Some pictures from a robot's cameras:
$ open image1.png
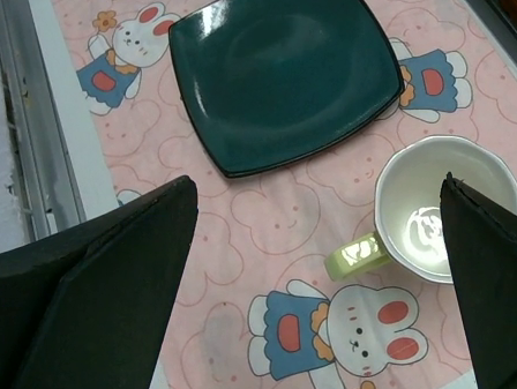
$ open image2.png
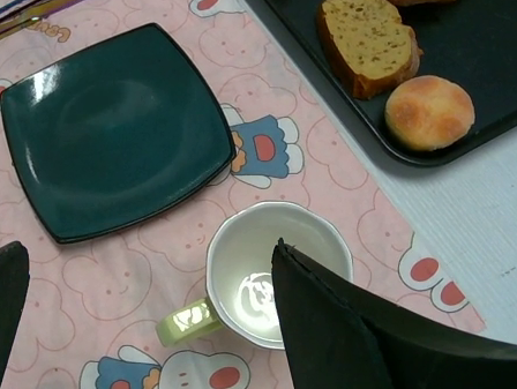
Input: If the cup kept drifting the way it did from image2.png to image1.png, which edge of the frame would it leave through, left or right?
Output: right
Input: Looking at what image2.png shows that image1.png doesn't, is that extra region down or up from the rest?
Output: up
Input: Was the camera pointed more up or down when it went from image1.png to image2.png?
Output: up
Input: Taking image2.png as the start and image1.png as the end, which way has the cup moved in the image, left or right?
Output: right
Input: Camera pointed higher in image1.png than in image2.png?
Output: no
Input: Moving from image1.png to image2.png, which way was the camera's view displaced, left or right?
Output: right
